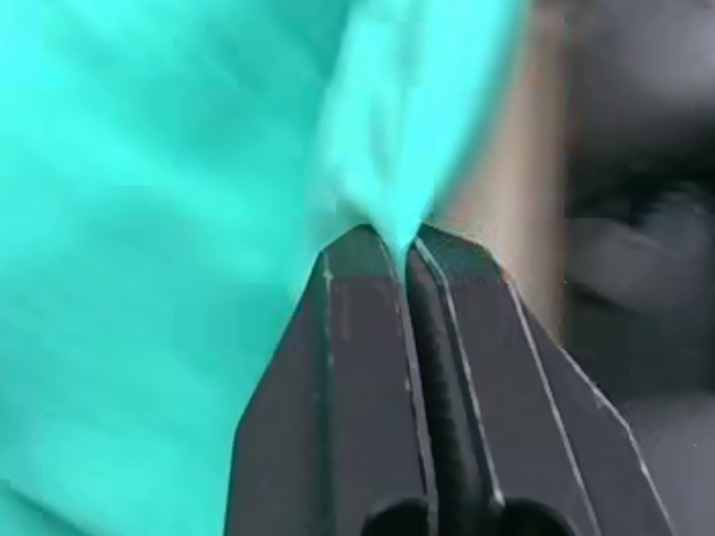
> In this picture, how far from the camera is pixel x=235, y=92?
0.210 m
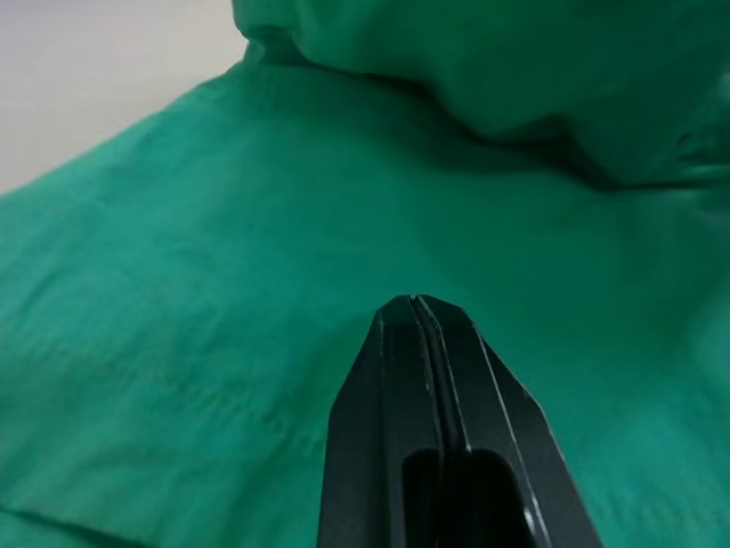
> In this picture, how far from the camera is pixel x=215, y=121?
0.136 m
